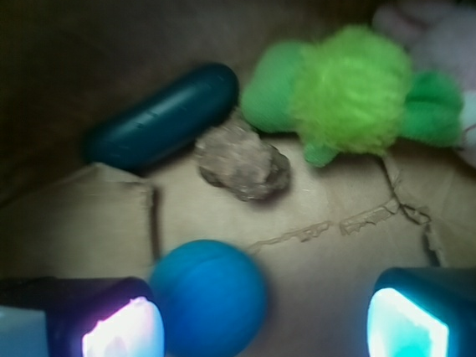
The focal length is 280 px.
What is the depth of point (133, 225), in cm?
11.9
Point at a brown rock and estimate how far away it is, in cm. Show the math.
Pixel: (245, 158)
Opposite edges: (208, 130), (271, 195)
Size in pixels = √((271 - 208)² + (195 - 130)²) = 91 px
Real size ≈ 3.3 cm
Distance = focal length · real size / size in pixels = 280 · 3.3 / 91 = 10.2 cm
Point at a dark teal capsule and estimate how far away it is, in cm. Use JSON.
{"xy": [164, 116], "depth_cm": 10.6}
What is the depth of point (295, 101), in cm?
9.1
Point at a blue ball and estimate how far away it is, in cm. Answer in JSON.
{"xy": [209, 302], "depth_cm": 8.1}
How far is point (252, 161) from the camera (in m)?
0.10
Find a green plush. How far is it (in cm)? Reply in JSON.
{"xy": [355, 91], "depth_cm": 7.8}
